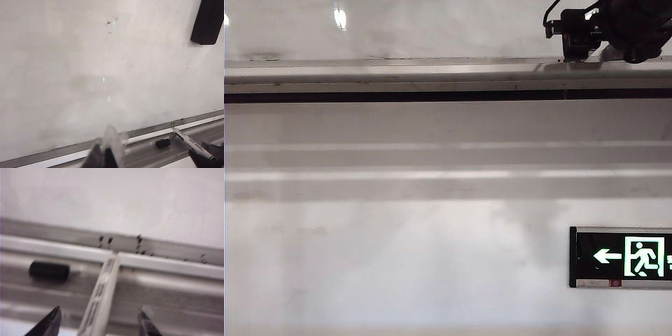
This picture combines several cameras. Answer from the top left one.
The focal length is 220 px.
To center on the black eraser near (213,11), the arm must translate right.
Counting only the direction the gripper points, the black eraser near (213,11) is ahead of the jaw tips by 34.4 cm.
